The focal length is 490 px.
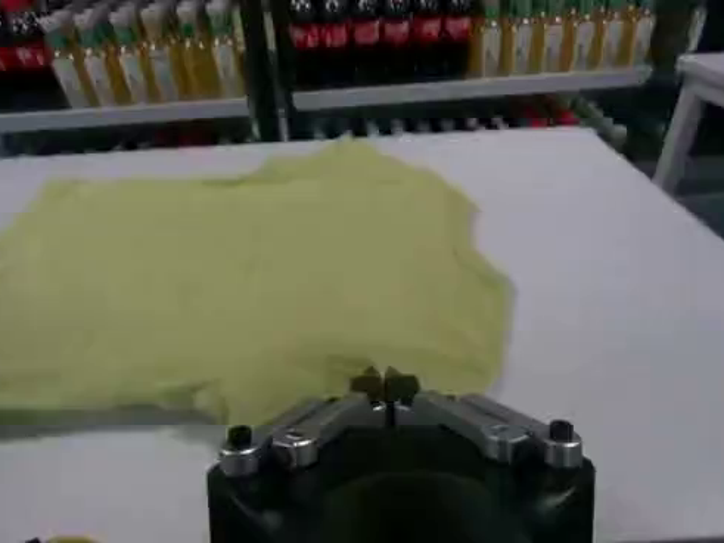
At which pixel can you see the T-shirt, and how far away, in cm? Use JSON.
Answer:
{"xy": [235, 264], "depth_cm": 45.1}

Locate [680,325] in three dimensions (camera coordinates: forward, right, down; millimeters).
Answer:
(357, 239, 40)

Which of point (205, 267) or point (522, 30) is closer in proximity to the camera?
point (205, 267)

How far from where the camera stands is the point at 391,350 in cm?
34.5

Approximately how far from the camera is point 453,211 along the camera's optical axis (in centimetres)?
51.0

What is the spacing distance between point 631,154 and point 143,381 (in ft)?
4.50

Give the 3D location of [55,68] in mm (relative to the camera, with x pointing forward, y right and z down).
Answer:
(1112, -690, -455)

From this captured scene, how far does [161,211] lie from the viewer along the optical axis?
0.54m

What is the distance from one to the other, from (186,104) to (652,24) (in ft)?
3.62

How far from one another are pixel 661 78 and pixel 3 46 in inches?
58.82

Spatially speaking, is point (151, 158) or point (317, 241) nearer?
point (317, 241)

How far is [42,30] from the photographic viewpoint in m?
1.08

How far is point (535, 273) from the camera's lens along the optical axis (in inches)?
16.59

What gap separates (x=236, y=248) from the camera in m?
0.47

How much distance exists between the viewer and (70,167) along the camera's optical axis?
677 mm

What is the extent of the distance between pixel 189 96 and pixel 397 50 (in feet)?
1.64

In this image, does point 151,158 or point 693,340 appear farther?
point 151,158

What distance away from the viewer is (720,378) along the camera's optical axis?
31.3 centimetres
